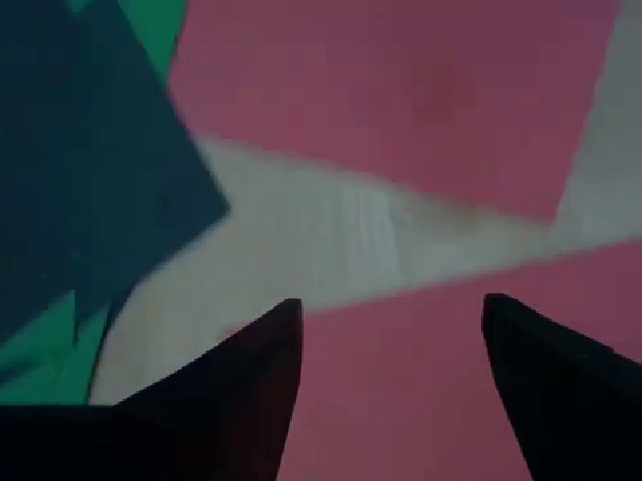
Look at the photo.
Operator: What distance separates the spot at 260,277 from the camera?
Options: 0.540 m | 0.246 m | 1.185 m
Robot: 0.246 m
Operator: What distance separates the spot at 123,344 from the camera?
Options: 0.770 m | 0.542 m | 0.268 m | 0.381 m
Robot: 0.268 m
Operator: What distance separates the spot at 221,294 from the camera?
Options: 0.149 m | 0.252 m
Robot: 0.252 m
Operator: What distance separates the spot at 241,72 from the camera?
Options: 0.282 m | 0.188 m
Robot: 0.282 m
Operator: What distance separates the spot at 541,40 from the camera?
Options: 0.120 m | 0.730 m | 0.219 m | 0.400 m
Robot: 0.219 m
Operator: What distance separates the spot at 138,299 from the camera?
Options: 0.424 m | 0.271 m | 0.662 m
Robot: 0.271 m
